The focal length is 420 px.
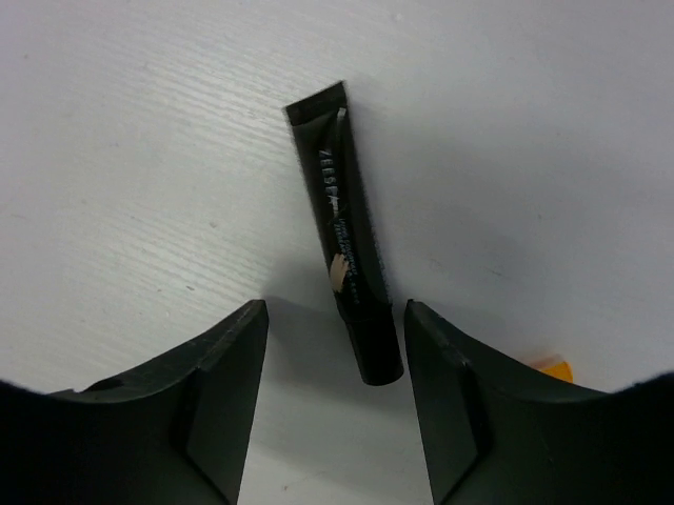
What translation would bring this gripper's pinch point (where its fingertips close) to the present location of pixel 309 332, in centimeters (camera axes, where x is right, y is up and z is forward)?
(-0.9, -0.9, 0.4)

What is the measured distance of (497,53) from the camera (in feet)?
0.429

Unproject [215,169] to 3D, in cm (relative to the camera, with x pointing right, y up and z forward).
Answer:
(-4.1, 2.8, 14.4)

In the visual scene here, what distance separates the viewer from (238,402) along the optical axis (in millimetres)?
111

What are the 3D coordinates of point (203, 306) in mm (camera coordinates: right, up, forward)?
(-48, -21, 154)

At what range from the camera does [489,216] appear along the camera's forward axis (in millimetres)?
141

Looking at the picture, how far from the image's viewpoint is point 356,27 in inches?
5.19

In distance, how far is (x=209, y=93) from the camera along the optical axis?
0.139 m

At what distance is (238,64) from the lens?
0.136 m

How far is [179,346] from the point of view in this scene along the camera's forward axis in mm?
98

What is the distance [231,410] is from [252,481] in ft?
0.274

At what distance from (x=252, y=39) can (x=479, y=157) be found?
84 mm

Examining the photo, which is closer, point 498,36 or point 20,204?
point 498,36

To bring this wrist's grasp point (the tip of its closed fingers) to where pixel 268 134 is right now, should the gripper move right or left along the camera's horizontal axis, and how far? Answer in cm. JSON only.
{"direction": "left", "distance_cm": 2.2}

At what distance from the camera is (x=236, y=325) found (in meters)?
0.115

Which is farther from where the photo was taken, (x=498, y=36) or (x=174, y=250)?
(x=174, y=250)

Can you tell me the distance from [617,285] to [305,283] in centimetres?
10.9

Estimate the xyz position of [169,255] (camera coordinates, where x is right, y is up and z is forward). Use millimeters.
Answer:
(-60, -2, 151)

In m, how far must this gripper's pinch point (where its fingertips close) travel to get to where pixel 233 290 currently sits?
0.037

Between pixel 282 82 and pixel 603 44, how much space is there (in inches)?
4.02

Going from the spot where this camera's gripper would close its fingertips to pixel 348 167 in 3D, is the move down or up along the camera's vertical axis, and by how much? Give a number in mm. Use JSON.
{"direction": "up", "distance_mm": 47}

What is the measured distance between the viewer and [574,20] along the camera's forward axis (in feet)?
0.418

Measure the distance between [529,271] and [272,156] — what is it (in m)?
0.097

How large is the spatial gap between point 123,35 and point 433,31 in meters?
0.102
